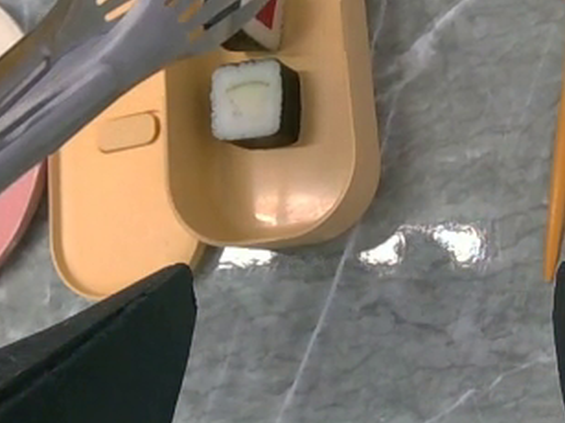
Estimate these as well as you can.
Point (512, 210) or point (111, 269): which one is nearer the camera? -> point (512, 210)
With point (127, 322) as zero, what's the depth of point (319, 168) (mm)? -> 254 millimetres
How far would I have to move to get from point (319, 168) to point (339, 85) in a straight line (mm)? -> 44 millimetres
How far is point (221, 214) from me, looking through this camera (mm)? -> 385 millimetres
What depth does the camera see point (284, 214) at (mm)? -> 380 millimetres
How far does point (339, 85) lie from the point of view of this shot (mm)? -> 373 millimetres
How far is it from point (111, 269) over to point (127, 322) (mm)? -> 314 millimetres
